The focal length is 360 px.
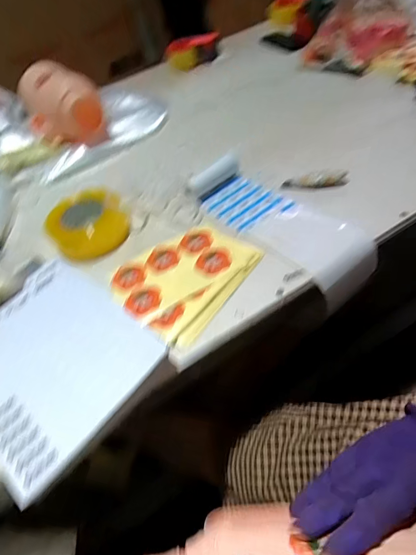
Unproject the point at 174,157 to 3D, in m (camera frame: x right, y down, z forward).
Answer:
(-0.071, -0.249, 0.750)

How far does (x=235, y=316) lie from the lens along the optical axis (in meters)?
0.490

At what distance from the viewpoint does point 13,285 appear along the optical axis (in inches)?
21.20

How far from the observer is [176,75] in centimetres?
107.2

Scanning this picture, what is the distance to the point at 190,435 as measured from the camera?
0.790 metres

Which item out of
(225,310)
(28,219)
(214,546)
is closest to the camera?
(214,546)

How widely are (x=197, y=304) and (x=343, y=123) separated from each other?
662 mm

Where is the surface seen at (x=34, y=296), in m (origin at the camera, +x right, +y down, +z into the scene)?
(-0.255, 0.028, 0.530)

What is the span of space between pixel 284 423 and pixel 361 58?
85.0cm

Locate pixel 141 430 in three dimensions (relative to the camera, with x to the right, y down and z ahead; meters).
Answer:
(-0.145, 0.335, 0.791)

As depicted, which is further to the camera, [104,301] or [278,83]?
[278,83]

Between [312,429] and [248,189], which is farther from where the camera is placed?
[248,189]

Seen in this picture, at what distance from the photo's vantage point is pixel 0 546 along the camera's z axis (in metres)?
0.509

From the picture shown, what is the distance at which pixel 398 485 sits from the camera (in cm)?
28.5

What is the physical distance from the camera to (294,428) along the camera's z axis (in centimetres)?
53.5

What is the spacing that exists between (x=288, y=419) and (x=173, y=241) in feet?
1.095

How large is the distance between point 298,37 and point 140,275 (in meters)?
0.985

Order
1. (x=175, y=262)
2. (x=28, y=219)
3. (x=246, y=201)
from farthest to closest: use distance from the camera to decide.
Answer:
(x=28, y=219)
(x=246, y=201)
(x=175, y=262)

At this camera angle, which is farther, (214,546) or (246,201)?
(246,201)

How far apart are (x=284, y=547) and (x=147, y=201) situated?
0.568 meters

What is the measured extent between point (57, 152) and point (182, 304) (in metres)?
0.564

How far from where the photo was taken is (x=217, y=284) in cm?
52.4

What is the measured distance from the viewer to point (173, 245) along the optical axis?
0.588 meters
